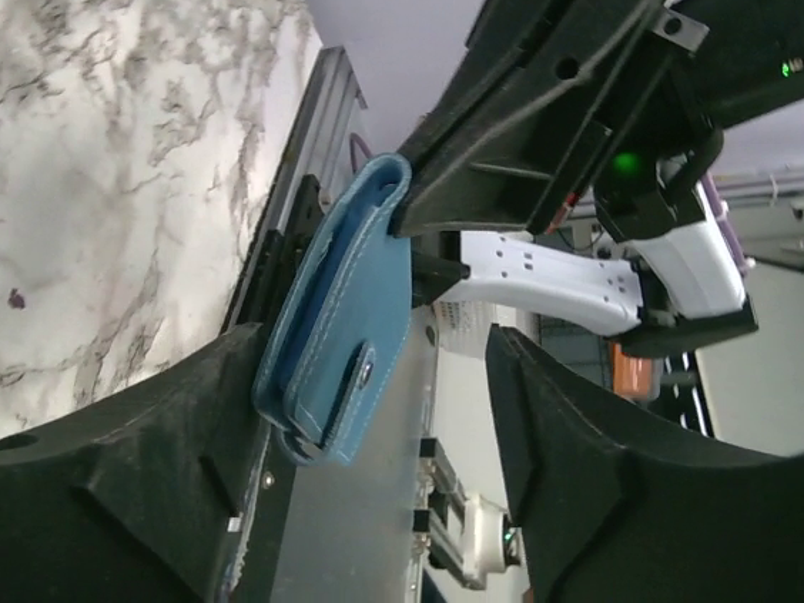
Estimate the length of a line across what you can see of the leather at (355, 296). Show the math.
Real size: about 8.6 cm
Opposite edges: (288, 454), (410, 170)
Size in the image = sqrt((410 - 288)^2 + (454 - 170)^2) = 309 px
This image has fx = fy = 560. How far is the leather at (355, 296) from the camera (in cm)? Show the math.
Distance from the camera = focal length * real size / size in the image = 560 * 8.6 / 309 = 15.6 cm
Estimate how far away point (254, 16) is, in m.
0.48
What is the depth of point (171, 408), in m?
0.09
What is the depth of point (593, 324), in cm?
51.3
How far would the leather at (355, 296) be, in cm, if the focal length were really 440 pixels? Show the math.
Distance from the camera = focal length * real size / size in the image = 440 * 8.6 / 309 = 12.2 cm
